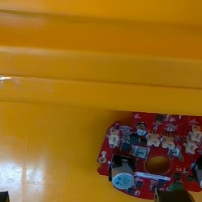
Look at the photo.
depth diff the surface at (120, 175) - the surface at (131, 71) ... 7.8 cm.
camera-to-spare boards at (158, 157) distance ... 25.5 cm.
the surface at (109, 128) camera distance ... 23.8 cm.
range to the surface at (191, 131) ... 23.6 cm.
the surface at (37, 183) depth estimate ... 26.4 cm.
